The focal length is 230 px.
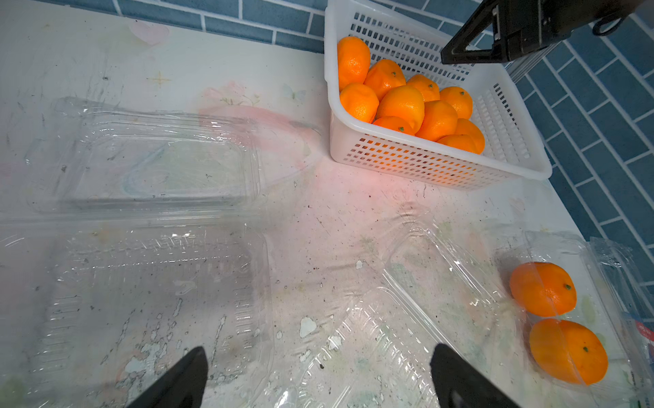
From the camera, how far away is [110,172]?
0.843ft

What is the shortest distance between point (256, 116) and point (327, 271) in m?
0.240

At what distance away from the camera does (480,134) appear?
38.8cm

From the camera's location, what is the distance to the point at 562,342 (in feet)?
0.964

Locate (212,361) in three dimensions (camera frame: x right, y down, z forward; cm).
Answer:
(-10.3, 12.9, 22.0)

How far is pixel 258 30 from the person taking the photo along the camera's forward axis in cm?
42.4

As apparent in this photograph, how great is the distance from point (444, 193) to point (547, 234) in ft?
0.772

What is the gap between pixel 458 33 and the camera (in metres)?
0.257

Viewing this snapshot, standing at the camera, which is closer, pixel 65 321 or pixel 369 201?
pixel 65 321

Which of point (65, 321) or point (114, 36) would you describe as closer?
point (65, 321)

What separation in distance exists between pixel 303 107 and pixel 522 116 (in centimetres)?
36.1

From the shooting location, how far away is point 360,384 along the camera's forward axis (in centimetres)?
25.1

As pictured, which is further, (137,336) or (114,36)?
(114,36)

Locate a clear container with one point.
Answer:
(601, 254)

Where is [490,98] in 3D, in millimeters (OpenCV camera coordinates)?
(314, -205, 421)

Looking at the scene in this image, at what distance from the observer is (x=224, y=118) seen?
32.8 cm

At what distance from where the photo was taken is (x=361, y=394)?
247mm

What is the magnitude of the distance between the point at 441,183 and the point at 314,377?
0.331 meters
